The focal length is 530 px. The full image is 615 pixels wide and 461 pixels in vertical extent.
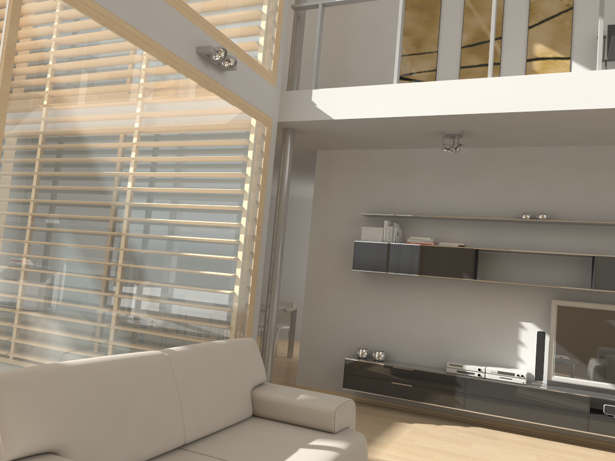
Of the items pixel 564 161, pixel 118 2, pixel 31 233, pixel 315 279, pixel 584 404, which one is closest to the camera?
pixel 31 233

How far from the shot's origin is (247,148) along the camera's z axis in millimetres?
4635

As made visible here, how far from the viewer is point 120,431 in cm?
210

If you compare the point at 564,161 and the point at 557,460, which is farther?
the point at 564,161

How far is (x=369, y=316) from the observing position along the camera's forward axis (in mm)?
5665

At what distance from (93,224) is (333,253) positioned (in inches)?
127

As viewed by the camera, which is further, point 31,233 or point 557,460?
point 557,460

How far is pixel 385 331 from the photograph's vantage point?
18.3 ft

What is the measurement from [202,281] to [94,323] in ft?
3.53

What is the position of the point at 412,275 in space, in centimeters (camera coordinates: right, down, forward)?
(105, 45, 533)

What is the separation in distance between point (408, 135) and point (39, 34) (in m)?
3.42

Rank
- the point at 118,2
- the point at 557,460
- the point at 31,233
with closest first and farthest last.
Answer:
the point at 31,233 → the point at 118,2 → the point at 557,460

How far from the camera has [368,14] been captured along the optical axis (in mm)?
6069

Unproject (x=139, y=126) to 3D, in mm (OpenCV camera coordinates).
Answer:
(-1076, -664, 3414)

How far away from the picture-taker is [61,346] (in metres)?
2.94

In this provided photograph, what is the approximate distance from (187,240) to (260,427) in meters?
1.58

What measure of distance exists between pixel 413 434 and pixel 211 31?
3.67 m

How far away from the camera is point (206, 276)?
13.7 ft

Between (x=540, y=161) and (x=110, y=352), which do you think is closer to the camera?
(x=110, y=352)

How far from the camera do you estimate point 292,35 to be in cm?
539

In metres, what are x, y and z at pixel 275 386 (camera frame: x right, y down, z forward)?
(-0.19, 0.94, 3.22)

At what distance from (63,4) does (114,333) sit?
1.90 metres

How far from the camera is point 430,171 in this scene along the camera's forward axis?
558 cm
